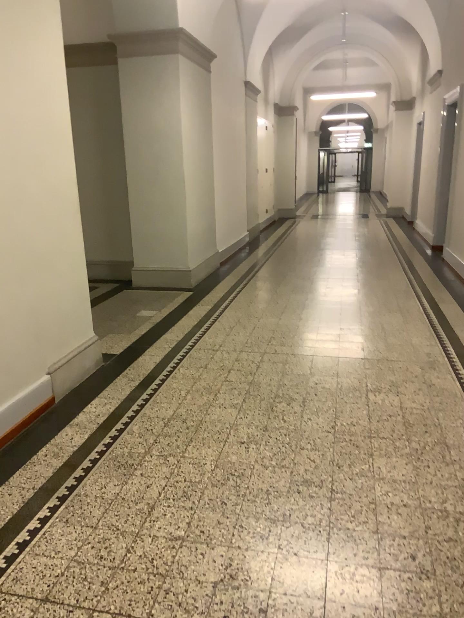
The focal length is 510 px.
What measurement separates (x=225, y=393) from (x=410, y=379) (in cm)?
134

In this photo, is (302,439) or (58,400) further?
(58,400)

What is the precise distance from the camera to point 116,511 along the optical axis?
233 cm

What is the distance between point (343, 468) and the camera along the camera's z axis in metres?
2.61

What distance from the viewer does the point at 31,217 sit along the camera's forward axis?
3193 mm

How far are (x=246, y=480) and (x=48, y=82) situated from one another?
108 inches

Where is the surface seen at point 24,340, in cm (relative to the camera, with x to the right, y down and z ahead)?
(-127, 24, 316)

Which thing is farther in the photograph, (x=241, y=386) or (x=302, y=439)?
(x=241, y=386)

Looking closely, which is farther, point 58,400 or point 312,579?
point 58,400

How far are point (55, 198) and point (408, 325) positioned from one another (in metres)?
3.25

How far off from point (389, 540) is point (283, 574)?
49cm

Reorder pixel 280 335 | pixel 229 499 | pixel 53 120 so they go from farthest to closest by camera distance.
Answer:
pixel 280 335
pixel 53 120
pixel 229 499

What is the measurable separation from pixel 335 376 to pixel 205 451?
1.31 meters

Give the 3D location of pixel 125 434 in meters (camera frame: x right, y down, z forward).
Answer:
(-0.62, 0.77, 3.00)

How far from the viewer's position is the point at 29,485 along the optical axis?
2533 mm

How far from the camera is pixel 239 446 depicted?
2846 millimetres

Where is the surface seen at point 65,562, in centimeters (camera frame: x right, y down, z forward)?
(-66, 103, 203)

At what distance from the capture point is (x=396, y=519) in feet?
7.36

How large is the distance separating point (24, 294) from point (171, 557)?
1.86 m

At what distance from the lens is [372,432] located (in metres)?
2.96

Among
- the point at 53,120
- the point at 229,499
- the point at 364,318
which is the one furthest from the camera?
the point at 364,318

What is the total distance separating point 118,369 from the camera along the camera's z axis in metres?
3.94

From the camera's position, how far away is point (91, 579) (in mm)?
1944
